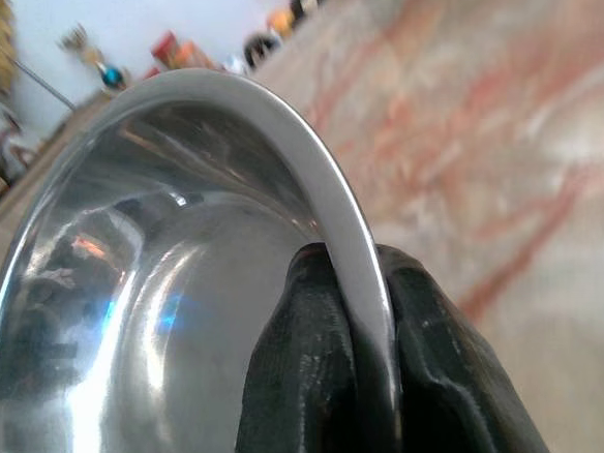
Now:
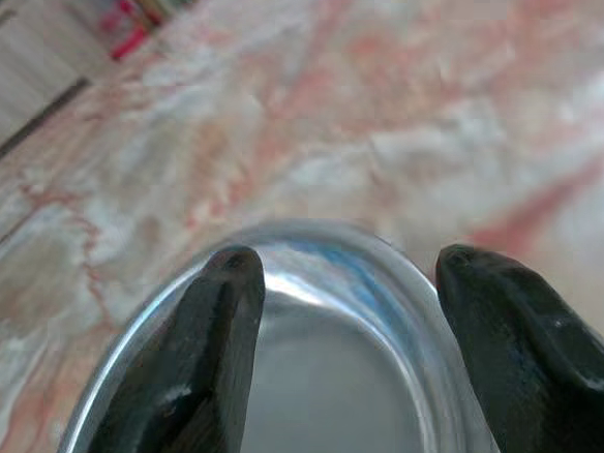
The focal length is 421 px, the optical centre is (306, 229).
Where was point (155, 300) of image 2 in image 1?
hidden
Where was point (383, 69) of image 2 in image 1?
[359, 168]
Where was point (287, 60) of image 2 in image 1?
hidden
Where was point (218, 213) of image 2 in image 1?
hidden
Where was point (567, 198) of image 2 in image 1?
[503, 286]
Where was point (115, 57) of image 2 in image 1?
hidden
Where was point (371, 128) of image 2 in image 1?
hidden
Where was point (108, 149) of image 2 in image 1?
hidden
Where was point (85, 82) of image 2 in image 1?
hidden
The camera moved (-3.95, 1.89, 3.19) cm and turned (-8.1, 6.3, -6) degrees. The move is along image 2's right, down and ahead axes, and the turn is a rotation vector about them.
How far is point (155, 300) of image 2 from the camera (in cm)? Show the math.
Same point in image 1: hidden, so can't triangulate
Depth by eye ~ 19.8 cm
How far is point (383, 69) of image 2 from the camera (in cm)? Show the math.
Same point in image 1: (359, 168)
Lens distortion: small
Corrected for the turn = (359, 168) rotated by (8.1, -6.3, 6) degrees = (323, 110)
Parallax in x = 323 - 383 = -60 px
Pixels from centre = 323 - 306 = 17 px
Depth = (focal length * move right - pixels from centre * move ahead) / parallax = (421 * (-3.95) - 17 * 3.19) / (-60) = (-1662.95 - 54.23) / (-60) = -1717.18 / (-60) = 28.6 cm
